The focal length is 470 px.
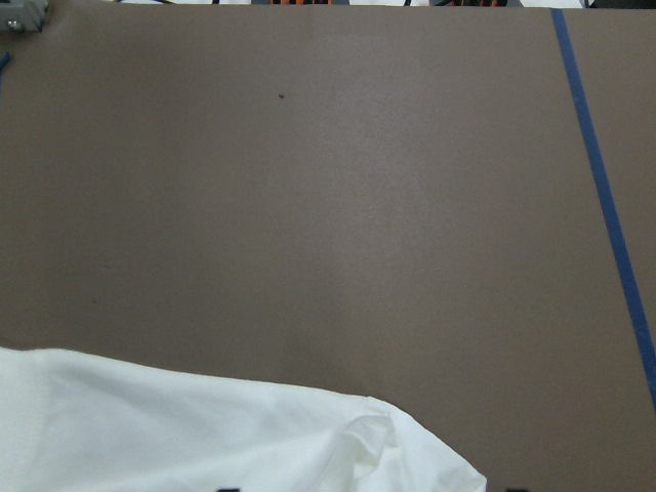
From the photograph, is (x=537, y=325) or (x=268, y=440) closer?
(x=268, y=440)

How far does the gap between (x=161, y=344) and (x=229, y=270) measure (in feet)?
0.184

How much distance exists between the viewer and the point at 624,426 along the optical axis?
10.72 inches

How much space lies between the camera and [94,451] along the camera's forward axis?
0.244 meters

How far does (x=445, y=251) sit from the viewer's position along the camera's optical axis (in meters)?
0.298

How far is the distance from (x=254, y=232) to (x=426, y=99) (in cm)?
15.4

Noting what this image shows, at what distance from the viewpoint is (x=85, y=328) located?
26.4 centimetres

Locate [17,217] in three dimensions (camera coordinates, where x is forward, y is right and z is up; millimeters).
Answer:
(281, -185, 16)

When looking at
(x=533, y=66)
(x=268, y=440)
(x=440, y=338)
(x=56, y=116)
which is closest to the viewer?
(x=268, y=440)

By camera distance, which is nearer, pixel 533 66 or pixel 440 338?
pixel 440 338

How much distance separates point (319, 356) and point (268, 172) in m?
0.120

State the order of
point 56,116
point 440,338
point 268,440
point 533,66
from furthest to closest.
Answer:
point 533,66 → point 56,116 → point 440,338 → point 268,440

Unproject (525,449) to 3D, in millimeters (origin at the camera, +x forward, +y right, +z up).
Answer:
(264, 109, -114)

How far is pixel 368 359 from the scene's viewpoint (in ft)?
0.895

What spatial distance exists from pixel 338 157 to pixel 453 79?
107mm

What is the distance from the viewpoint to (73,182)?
29.1 centimetres

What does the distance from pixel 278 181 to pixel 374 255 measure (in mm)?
77

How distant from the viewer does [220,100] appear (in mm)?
319

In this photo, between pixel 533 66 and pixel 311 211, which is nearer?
pixel 311 211

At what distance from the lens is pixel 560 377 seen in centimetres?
27.9

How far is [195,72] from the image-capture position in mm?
324

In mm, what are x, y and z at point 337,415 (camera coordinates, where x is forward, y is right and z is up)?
(260, 5, -94)

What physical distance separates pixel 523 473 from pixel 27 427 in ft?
0.871
